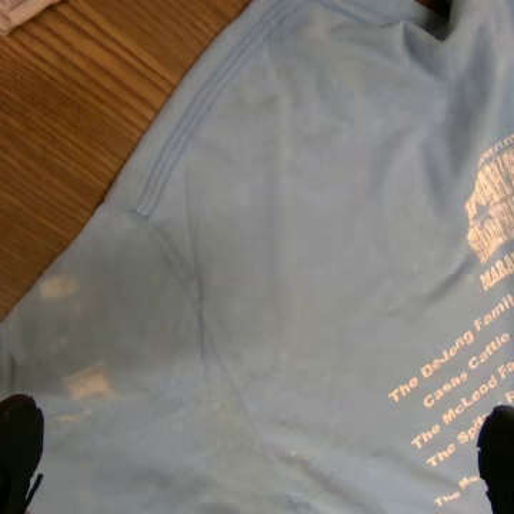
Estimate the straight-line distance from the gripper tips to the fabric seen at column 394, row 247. Distance from the fingertips to the fabric seen at column 394, row 247: 0.197m.
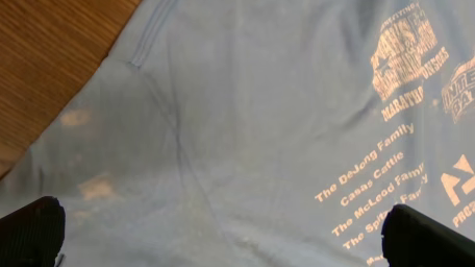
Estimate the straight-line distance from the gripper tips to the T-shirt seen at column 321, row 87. Distance from the fingertips to the T-shirt: 0.199m.
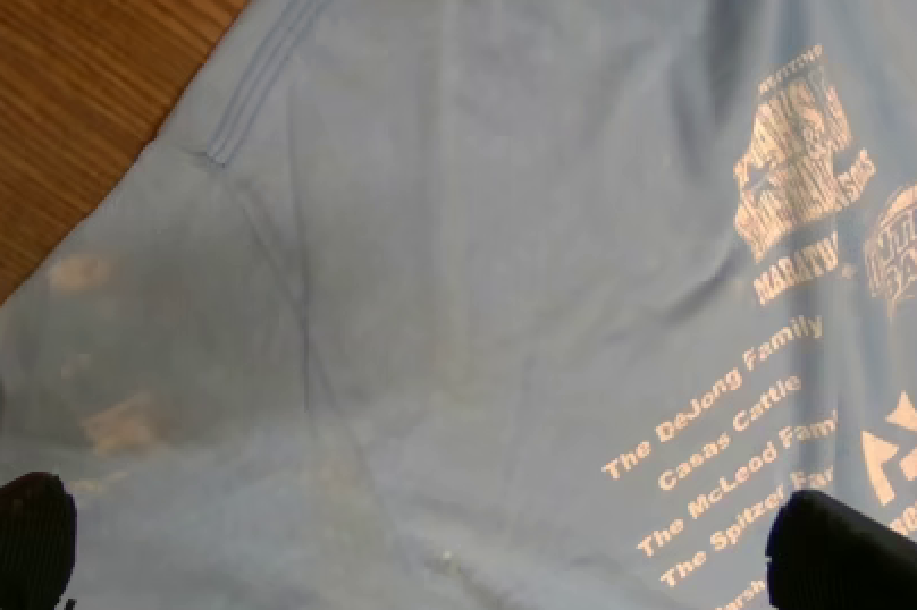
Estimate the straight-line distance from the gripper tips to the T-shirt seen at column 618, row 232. Distance from the fingertips to the T-shirt: 0.197m.
